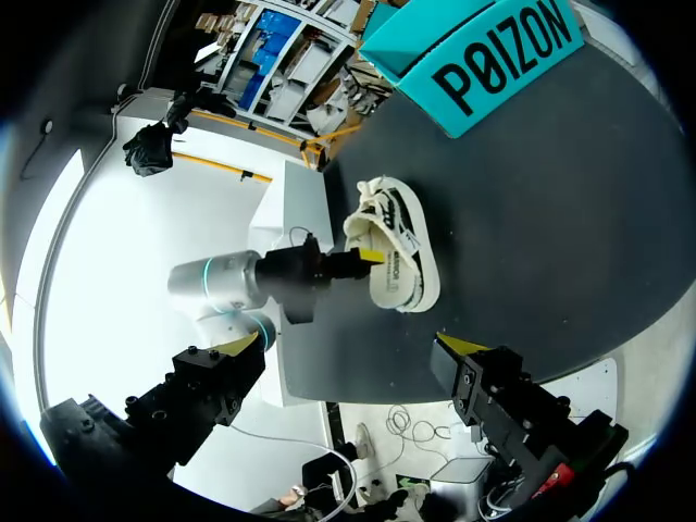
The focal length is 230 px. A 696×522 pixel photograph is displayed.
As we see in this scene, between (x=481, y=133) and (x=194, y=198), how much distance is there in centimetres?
195.8

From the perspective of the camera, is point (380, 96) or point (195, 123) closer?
point (380, 96)

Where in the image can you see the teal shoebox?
[480, 53]

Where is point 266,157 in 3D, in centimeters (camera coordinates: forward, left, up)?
(202.9, 82.0, 100.7)

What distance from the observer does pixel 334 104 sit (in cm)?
196.8

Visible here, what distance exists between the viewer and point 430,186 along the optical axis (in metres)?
0.37

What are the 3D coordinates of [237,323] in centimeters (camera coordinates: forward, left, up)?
(33.4, 18.3, -10.7)

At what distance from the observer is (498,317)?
0.793 ft

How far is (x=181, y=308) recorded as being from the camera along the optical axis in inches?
12.80

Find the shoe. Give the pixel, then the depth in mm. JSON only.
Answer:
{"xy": [400, 248], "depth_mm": 311}

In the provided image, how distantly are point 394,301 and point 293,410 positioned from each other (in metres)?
1.64

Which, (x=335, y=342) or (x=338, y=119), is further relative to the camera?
(x=338, y=119)

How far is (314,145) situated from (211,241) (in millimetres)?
1441

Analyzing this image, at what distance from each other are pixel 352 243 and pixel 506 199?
0.25 meters

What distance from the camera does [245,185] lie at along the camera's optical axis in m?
1.83

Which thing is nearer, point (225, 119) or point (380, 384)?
point (380, 384)

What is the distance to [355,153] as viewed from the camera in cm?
58.7

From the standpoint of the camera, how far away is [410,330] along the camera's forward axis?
0.35m

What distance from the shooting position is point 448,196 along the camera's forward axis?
336 millimetres
